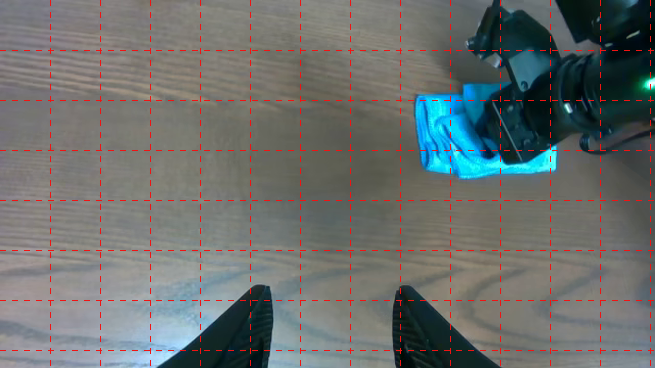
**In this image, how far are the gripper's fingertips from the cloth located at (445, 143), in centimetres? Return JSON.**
{"result_cm": 33}

